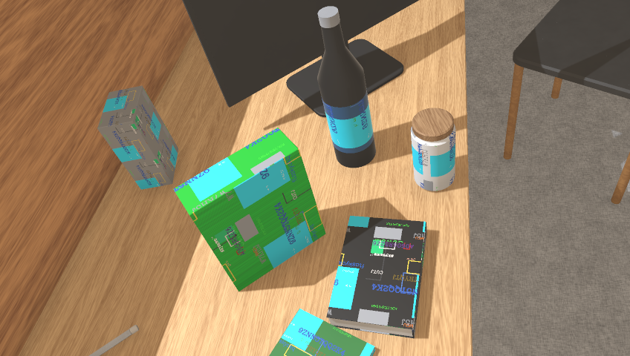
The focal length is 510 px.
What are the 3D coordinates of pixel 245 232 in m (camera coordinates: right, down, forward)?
(-0.101, 0.079, 0.737)

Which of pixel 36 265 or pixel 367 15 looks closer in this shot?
pixel 36 265

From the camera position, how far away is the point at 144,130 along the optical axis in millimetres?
914

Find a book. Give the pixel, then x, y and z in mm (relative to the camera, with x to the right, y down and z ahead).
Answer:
(379,277), at (94, 146, 748)

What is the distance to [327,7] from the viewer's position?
743 millimetres

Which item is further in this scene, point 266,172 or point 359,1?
point 359,1

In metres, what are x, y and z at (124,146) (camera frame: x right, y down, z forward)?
(-0.343, -0.057, 0.917)

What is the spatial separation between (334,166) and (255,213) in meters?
0.264

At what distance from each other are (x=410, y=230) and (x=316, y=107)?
1.234 ft

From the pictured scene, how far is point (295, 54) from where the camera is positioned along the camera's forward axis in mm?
996

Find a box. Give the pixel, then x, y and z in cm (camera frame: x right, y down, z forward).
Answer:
(255, 208), at (-8.4, 4.2, 71.8)

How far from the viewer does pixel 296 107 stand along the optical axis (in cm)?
107.7

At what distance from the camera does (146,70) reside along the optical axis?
1.162 meters

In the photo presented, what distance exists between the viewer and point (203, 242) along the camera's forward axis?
0.892 metres

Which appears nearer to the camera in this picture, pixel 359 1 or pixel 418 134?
pixel 418 134

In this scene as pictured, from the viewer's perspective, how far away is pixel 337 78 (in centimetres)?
78.9

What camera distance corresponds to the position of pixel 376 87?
1.057 meters

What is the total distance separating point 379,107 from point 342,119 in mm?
207

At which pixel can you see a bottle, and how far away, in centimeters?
(344,96), 80.6 centimeters

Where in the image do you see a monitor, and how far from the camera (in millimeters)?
(287, 43), 970 millimeters

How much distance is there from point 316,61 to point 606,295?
43.04 inches
